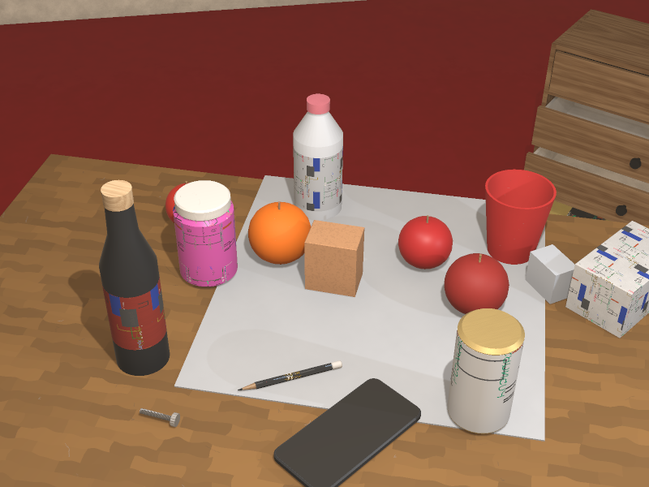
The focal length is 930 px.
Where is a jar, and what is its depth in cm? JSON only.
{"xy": [205, 233], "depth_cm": 108.7}
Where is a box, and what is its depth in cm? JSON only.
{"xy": [333, 258], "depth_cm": 110.1}
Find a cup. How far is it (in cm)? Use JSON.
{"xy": [516, 223], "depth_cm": 113.2}
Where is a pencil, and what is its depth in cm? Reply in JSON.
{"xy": [294, 376], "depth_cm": 101.8}
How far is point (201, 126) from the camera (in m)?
3.247
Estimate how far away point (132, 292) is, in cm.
95.4
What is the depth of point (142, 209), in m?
1.276
